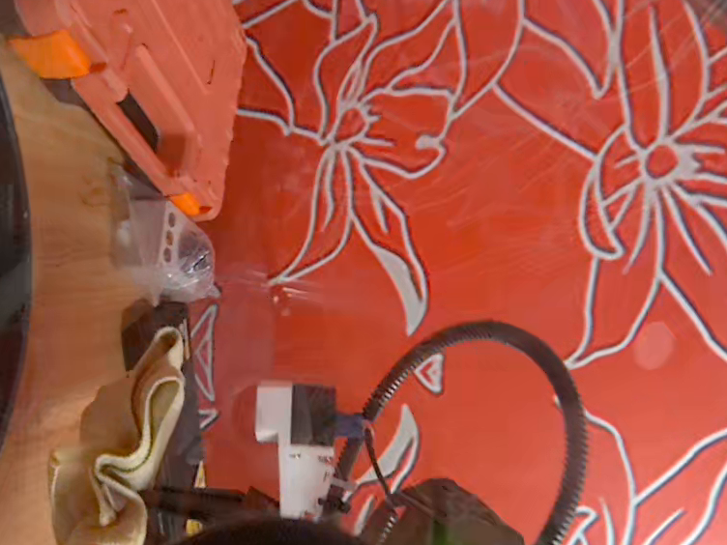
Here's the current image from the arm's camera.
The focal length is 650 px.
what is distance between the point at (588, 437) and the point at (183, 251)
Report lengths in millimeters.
437 millimeters or so.
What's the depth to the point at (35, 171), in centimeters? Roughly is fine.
The camera is 43 centimeters from the point at (35, 171).
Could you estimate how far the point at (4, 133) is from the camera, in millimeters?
Its depth is about 286 millimeters.
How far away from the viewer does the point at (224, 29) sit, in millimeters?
Maybe 611 millimeters.
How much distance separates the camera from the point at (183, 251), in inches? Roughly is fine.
Its depth is about 22 inches.
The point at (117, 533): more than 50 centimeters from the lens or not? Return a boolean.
False
